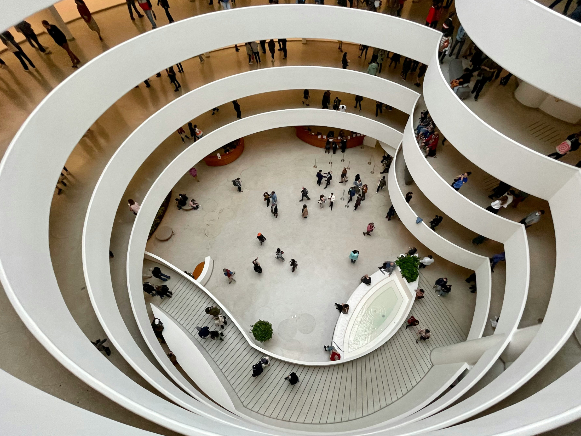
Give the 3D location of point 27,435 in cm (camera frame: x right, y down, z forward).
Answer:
(-308, 254, 383)

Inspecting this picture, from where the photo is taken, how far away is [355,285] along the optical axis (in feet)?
46.0

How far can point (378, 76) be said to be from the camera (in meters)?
14.6

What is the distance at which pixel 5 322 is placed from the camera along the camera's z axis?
6587 millimetres

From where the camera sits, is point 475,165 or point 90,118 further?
point 475,165

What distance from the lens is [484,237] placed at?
11847 millimetres

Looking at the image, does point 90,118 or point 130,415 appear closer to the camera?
point 130,415

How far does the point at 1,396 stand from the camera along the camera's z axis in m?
4.28

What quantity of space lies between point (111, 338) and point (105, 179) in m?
4.97

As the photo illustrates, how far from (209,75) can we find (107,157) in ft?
19.4

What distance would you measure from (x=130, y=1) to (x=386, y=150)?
43.3 ft

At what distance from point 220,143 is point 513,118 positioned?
479 inches

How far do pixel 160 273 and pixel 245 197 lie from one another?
19.2 feet

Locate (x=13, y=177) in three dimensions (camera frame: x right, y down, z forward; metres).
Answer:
(-5.84, -0.84, 6.90)

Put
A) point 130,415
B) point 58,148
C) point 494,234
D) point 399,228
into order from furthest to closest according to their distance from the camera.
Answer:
point 399,228
point 494,234
point 58,148
point 130,415

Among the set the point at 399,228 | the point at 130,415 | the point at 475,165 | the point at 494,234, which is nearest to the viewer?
the point at 130,415

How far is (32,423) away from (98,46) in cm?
1168

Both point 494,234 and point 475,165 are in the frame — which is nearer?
point 494,234

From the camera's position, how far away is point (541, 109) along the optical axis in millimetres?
9725

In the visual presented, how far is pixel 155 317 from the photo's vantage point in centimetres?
1210

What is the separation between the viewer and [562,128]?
9255mm

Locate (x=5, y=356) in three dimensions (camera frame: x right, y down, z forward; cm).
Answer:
(-546, 265, 628)

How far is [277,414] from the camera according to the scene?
10.9 meters
